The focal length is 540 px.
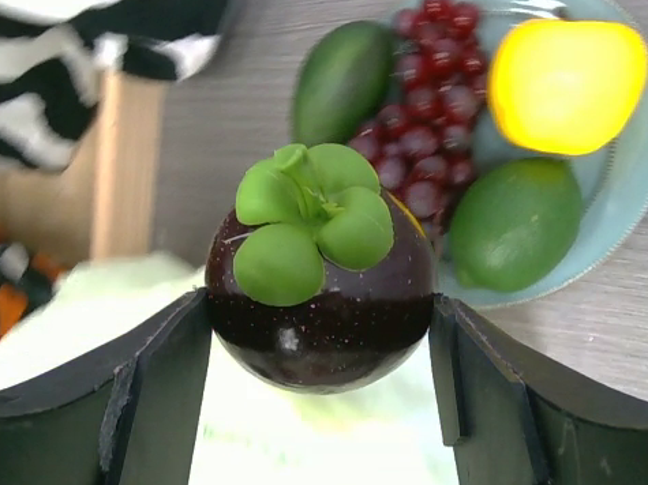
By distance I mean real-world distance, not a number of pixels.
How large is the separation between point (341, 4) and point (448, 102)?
15.1 cm

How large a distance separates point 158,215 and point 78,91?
13.0 cm

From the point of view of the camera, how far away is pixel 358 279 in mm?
128

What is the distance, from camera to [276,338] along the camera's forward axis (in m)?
0.131

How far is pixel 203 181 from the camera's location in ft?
1.547

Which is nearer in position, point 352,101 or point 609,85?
point 609,85

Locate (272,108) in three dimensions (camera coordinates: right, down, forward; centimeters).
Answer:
(-4.2, -11.0, 43.8)

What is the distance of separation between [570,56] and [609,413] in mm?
237

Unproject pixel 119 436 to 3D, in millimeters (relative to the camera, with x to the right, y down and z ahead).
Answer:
(-33, 31, 86)

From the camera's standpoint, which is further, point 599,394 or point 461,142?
point 461,142

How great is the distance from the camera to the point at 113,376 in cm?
8.4

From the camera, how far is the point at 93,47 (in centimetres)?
44.4

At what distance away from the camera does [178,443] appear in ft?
0.374

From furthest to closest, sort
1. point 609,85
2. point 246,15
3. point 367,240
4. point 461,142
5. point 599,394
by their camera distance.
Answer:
point 246,15
point 461,142
point 609,85
point 367,240
point 599,394

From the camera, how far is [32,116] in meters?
0.474

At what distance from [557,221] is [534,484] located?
23.4 centimetres

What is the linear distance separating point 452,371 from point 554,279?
233 mm

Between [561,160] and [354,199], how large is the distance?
0.713 ft

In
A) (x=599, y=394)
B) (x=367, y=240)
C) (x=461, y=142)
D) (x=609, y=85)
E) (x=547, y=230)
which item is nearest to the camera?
(x=599, y=394)

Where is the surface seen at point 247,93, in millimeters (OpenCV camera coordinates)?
(-64, -125, 450)

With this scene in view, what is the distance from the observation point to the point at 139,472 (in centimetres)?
9.1

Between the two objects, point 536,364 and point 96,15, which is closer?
point 536,364

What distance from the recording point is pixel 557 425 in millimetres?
69
